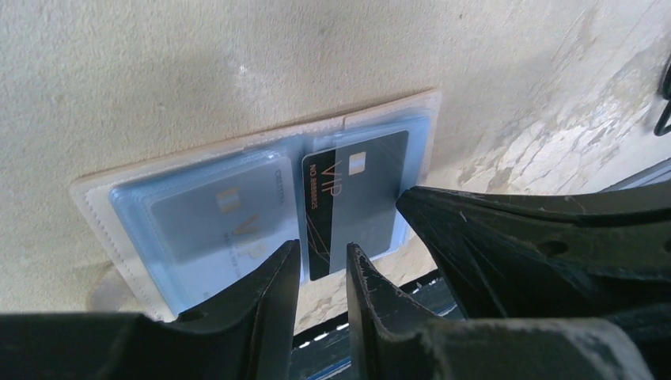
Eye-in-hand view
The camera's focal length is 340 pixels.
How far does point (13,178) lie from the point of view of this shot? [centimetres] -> Roughly 10.2 centimetres from the viewpoint.
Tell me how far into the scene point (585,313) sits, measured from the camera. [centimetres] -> 11.4 centimetres.
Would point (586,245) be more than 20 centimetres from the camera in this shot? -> no
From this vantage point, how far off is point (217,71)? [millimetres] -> Depth: 113 millimetres.
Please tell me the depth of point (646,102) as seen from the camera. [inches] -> Estimated at 12.4 inches.
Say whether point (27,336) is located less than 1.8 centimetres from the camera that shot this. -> no
